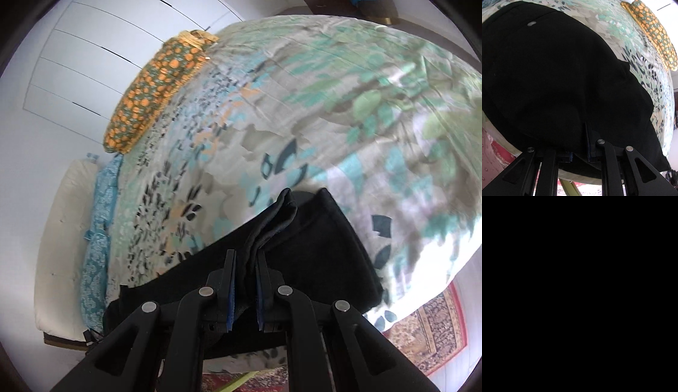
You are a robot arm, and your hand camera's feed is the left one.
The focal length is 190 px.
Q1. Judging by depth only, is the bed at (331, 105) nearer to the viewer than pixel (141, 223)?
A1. yes

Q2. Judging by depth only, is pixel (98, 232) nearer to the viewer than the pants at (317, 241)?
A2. no

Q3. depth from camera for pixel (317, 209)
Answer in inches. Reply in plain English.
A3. The camera is separated from pixel (317, 209) by 7.0 inches.

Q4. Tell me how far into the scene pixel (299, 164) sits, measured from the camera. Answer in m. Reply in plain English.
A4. From where the picture was taken, pixel (299, 164) is about 0.228 metres away.

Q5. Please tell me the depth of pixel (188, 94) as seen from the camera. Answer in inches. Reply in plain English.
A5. From the viewpoint of this photo, pixel (188, 94) is 26.9 inches away.

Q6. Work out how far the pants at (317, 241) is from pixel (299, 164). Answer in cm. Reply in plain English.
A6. The distance of the pants at (317, 241) from pixel (299, 164) is about 10.6 centimetres.

